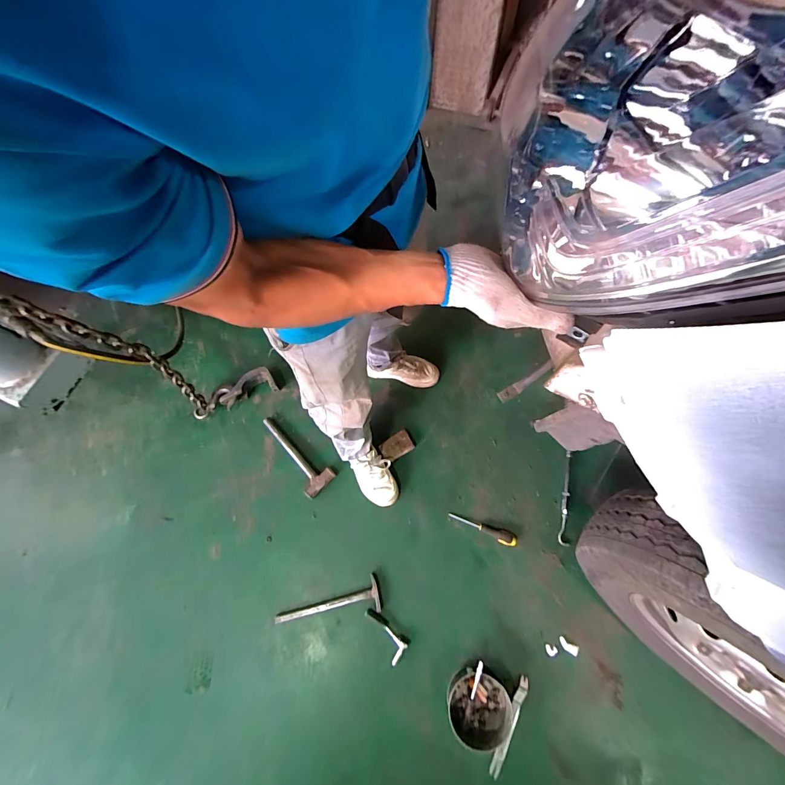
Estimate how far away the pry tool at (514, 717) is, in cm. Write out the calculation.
Edge pixels: (526, 677), (491, 777)
Real size parallel to the image plane ≈ 27.1 cm
Size in the image = √((526 − 491)² + (777 − 677)²) = 106 px
Focal length ≈ 360 px
Depth = focal length × real size / size in the image = 360 × 27.1 / 106 = 92.0 cm
